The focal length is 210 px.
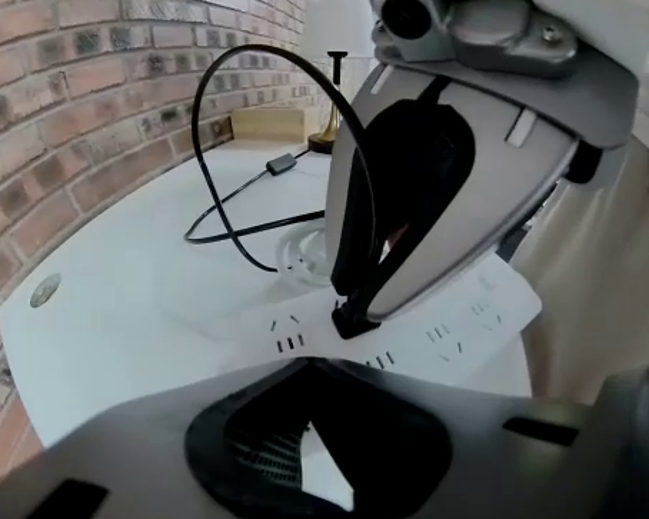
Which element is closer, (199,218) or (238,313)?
(238,313)

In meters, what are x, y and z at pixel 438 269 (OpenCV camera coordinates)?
(0.039, 0.003, 0.070)

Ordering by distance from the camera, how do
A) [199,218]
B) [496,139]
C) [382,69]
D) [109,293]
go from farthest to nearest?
[199,218] > [109,293] > [382,69] > [496,139]

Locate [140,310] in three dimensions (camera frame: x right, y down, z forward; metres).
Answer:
(-0.164, 0.048, 0.154)

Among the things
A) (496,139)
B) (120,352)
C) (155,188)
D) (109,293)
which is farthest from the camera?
(155,188)

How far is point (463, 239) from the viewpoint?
0.064 metres

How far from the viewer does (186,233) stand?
23.5cm

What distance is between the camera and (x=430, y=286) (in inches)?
2.85

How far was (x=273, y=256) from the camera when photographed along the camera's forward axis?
0.211 m

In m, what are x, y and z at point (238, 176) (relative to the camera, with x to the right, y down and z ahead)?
(-0.155, -0.151, 0.357)

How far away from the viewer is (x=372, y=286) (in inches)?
3.53

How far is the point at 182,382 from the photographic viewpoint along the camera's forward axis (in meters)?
0.124

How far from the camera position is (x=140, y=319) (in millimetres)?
148

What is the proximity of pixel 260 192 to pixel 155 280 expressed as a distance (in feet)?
0.646

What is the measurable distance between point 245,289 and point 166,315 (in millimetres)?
73

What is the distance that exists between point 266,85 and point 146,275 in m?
0.789

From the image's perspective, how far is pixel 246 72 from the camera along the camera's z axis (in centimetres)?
51.6

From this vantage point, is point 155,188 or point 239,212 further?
point 155,188

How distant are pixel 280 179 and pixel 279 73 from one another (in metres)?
0.689

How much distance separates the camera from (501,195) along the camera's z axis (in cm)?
5.5

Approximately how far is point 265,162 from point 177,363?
1.310ft

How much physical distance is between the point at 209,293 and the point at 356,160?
161mm

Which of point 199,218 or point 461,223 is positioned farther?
point 199,218
